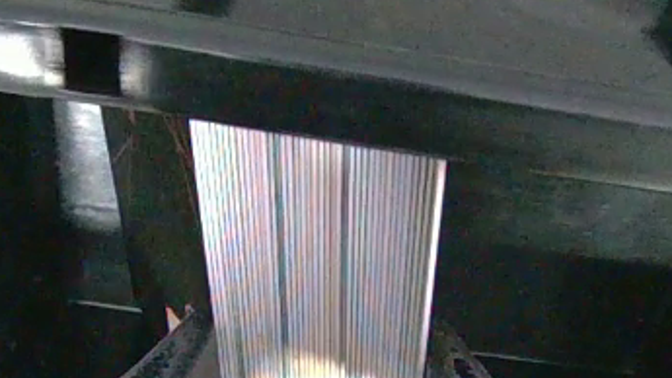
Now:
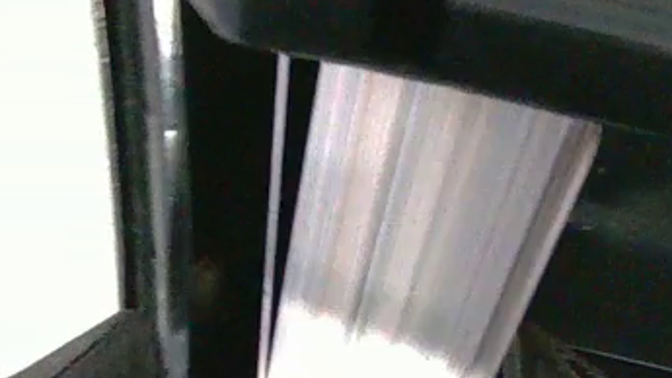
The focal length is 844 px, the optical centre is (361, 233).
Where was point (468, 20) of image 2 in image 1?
moved
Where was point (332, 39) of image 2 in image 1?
moved
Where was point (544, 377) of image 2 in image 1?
on the gripper
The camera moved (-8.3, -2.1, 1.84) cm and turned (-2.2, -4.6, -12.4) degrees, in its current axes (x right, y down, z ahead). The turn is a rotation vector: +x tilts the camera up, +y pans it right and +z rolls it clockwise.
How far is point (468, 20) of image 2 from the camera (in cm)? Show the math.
In image 1: it moved, so can't triangulate
Depth by eye ≈ 6.8 cm
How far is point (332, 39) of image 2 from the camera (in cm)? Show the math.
In image 1: it moved, so can't triangulate
Depth by eye ≈ 7.2 cm
